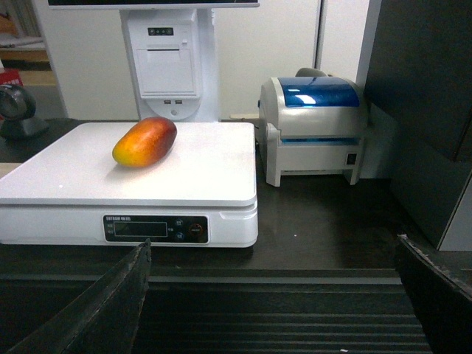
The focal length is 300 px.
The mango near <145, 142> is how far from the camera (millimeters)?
407 mm
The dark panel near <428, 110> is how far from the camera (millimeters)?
320 mm
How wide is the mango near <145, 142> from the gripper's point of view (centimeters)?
6.0 cm
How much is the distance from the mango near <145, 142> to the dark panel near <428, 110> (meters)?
0.343 m
